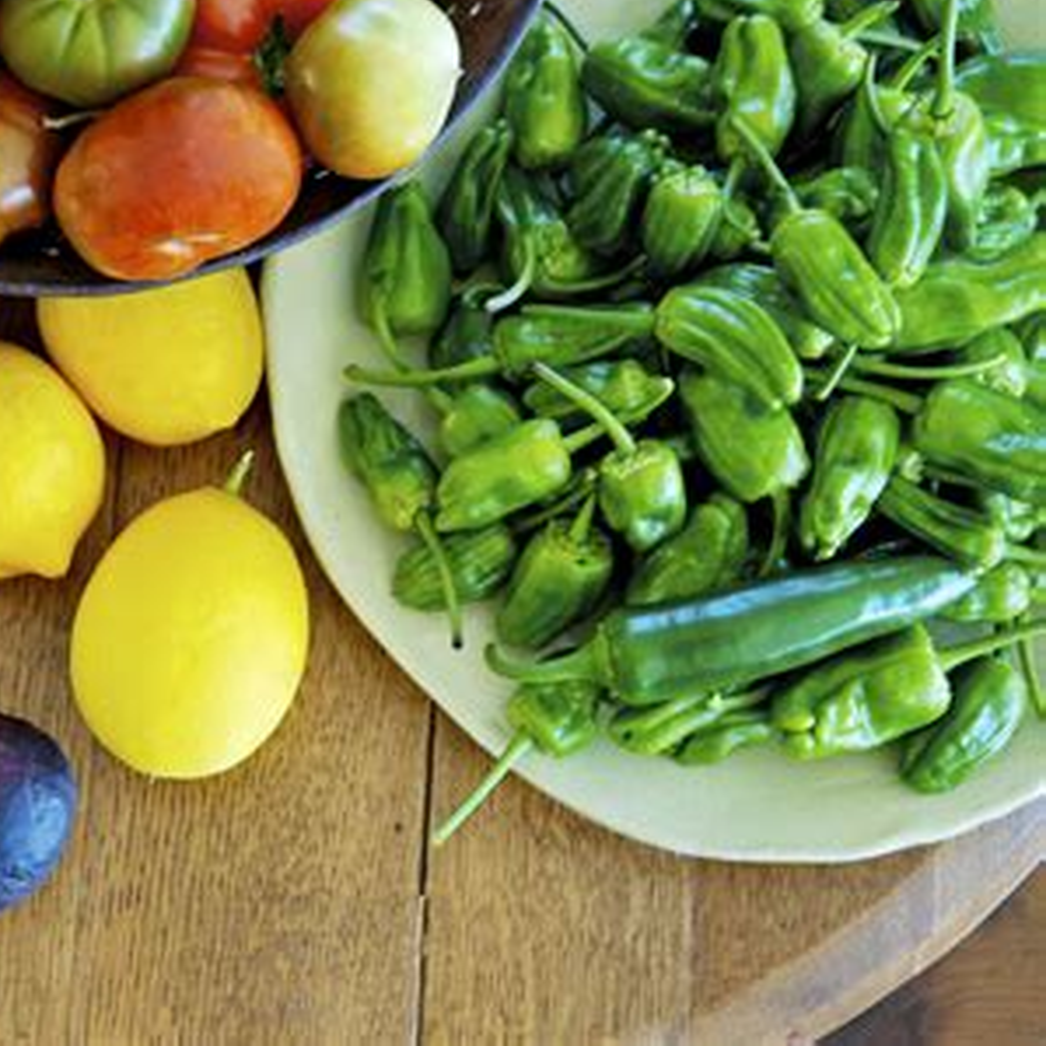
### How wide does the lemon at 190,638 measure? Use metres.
0.061 metres.

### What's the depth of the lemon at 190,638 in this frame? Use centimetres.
79.0 centimetres.

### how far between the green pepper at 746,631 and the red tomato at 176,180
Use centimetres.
20.3 centimetres.

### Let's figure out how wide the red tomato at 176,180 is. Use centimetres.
5.9 centimetres.

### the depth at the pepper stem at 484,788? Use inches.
31.3 inches.

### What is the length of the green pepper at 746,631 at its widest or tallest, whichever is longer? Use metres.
0.128 metres.

